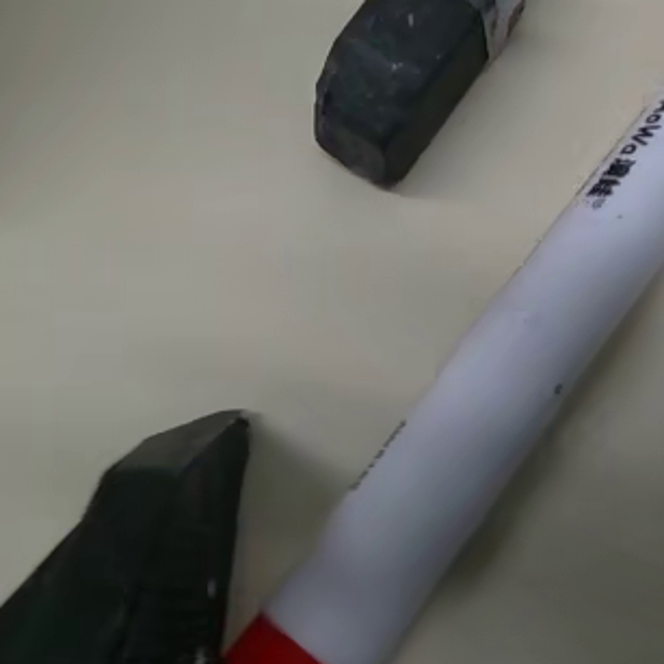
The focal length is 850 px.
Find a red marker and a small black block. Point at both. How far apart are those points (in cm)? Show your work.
Red marker: at (546, 319), depth ~ 9.5 cm
Small black block: at (416, 40), depth ~ 10.1 cm
Difference across the image ~ 3.6 cm
Depth difference = 10.1 - 9.5 = 0.6 cm
Straight-line distance = sqrt(difference across the image**2 + depth difference**2) = sqrt(3.6**2 + 0.6**2) = 3.6 cm
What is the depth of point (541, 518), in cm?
9.9
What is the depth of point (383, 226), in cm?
10.9
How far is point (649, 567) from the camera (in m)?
0.097
